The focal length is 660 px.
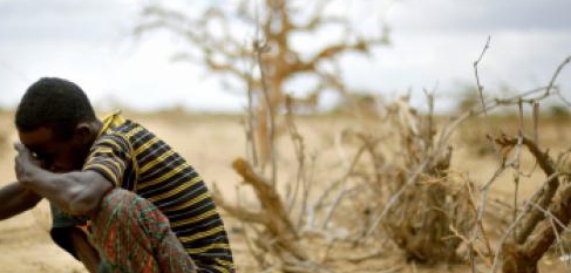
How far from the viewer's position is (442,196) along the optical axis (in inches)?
158

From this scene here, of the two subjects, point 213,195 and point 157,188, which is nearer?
point 157,188

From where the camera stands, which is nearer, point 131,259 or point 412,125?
point 131,259

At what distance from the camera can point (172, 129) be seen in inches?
737

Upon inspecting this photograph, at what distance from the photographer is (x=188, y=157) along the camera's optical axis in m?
12.5

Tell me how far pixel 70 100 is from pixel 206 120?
2050cm

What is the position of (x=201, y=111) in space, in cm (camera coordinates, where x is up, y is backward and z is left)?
(97, -2591, 334)

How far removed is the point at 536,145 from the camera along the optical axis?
10.6ft

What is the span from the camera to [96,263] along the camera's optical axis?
207 cm

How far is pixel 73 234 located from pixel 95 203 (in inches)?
18.5

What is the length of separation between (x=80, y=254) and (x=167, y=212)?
0.35m

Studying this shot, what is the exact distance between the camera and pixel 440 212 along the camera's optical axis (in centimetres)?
400

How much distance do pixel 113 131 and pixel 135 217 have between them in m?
0.34

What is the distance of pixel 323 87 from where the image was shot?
969 cm

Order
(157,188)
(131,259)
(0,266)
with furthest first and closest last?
(0,266), (157,188), (131,259)

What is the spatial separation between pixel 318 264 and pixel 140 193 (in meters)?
2.22

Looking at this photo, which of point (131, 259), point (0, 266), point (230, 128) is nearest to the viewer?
point (131, 259)

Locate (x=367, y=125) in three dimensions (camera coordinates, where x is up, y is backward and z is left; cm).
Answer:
(8, -520, -65)

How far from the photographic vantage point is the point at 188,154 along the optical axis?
13.1 metres

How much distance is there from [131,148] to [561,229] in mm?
2367

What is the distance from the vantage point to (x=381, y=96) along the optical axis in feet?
18.4

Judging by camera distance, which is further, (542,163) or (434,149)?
(434,149)

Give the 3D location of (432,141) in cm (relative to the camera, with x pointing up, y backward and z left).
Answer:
(-3, -399, -89)
